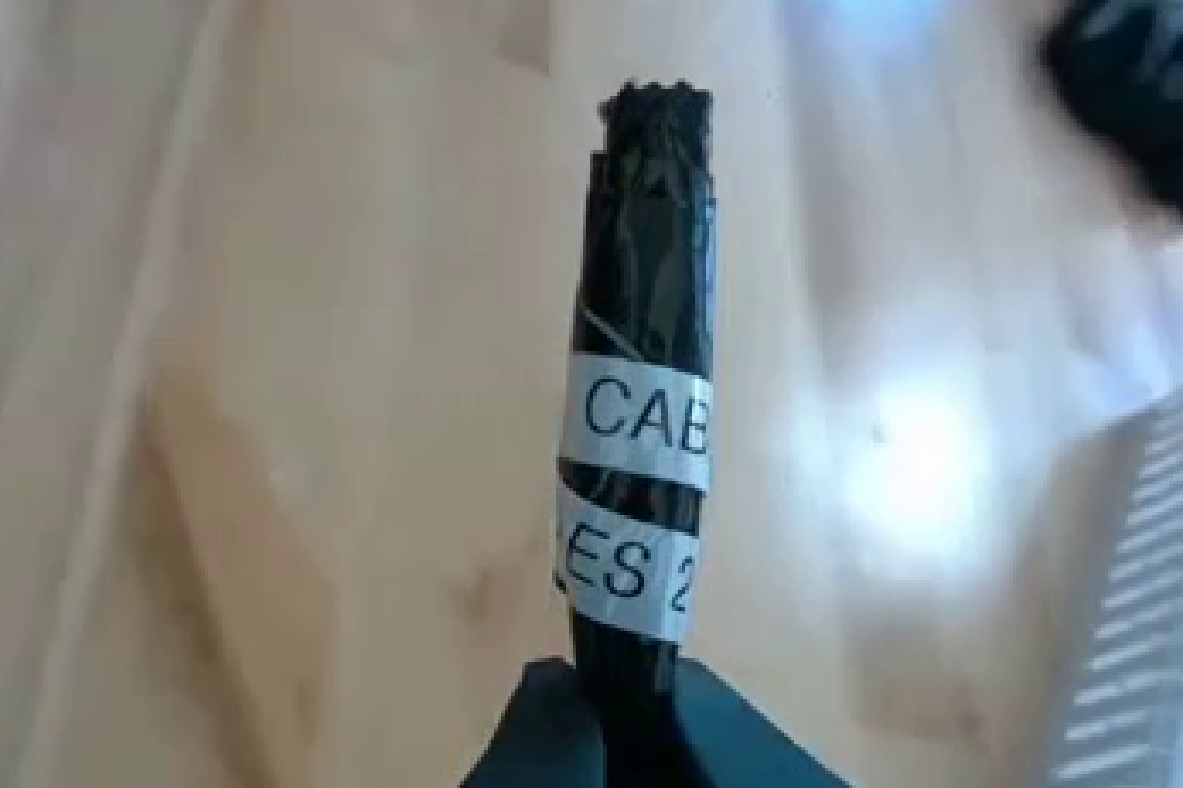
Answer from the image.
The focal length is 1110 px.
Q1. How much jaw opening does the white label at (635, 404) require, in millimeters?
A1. Roughly 12 millimeters

